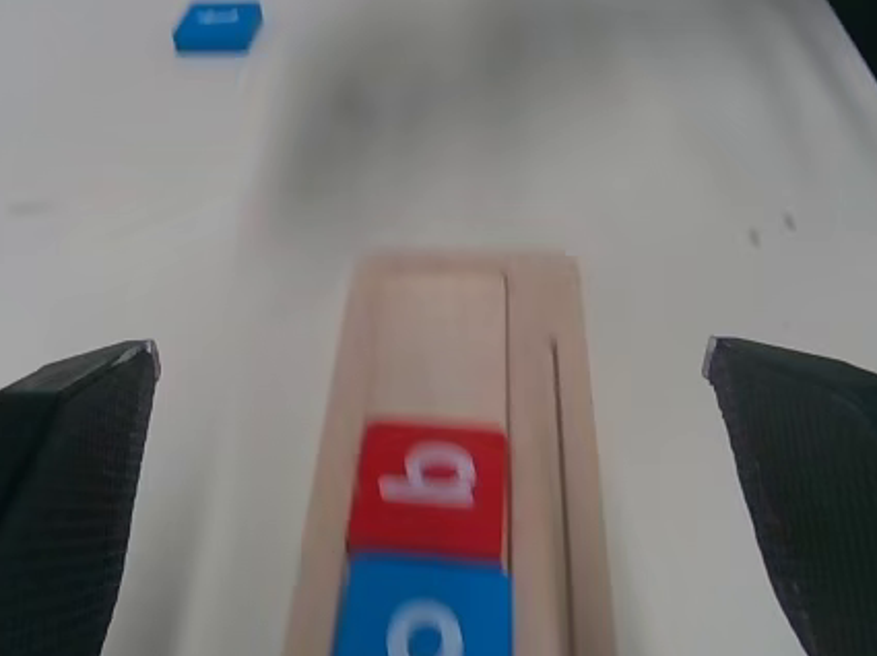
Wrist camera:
Q: Could you tell me the width of the blue block?
A: 3.4 cm
Q: Distance of the blue block from the lens?
A: 33.0 cm
